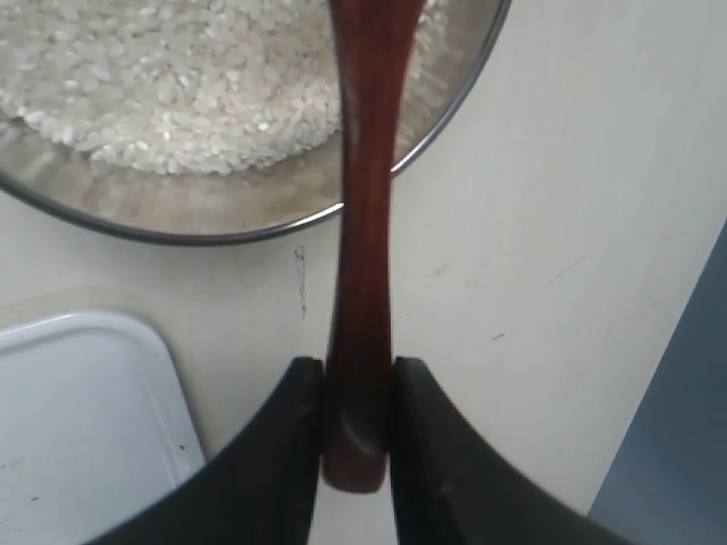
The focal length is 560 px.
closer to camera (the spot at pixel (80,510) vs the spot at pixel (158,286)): the spot at pixel (158,286)
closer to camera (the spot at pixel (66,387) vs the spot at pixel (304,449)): the spot at pixel (304,449)
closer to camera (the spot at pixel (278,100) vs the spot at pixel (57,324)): the spot at pixel (278,100)
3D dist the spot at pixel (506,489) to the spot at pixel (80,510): 0.271 m
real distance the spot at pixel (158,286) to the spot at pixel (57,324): 0.037 m
